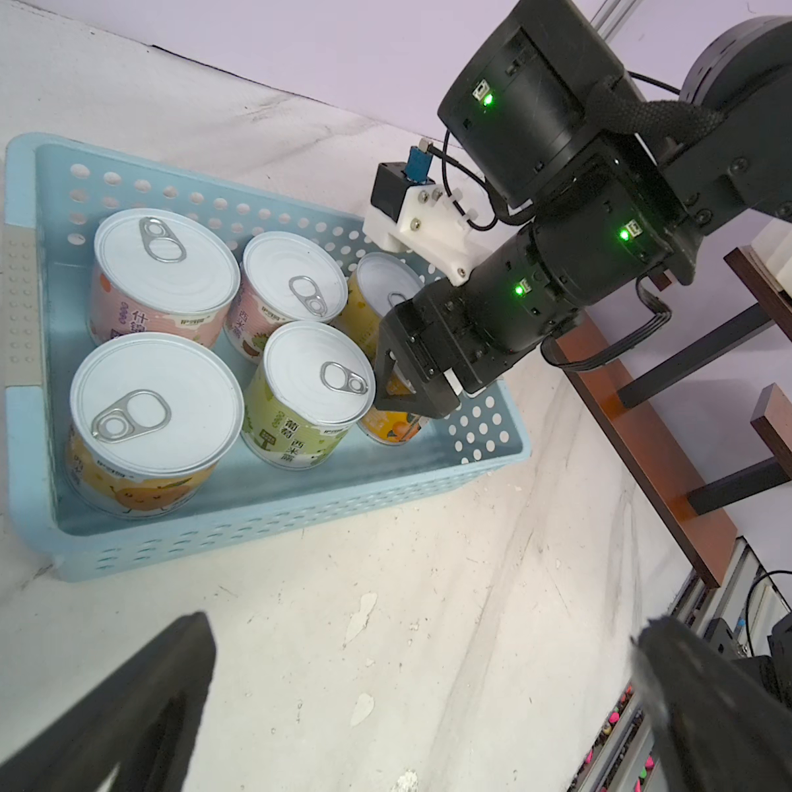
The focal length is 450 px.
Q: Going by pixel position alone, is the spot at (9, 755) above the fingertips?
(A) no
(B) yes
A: A
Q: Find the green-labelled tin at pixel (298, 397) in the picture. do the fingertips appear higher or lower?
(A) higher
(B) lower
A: B
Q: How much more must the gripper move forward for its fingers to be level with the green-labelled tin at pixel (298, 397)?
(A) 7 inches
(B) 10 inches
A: A
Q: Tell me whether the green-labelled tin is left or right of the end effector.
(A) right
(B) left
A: B
